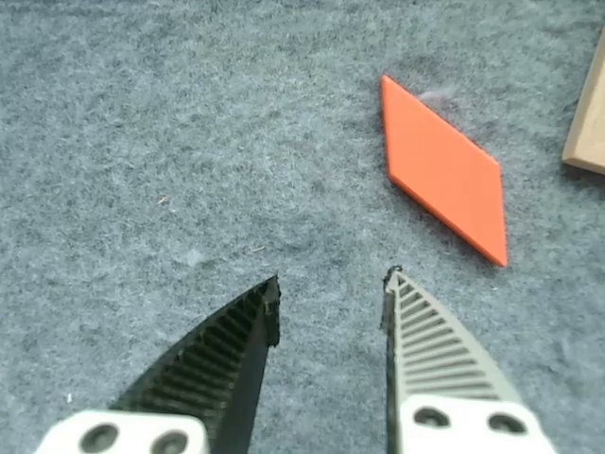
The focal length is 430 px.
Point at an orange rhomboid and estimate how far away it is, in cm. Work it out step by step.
Pixel: (443, 169)
Edge pixels: (418, 202), (469, 140)
Size in pixels = √((469 − 418)² + (202 − 140)²) = 80 px
Physical size ≈ 2.6 cm
Distance = focal length × physical size / size in pixels = 430 × 2.6 / 80 = 14.0 cm
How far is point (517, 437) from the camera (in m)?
0.072
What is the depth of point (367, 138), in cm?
15.2
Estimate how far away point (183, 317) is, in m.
0.158
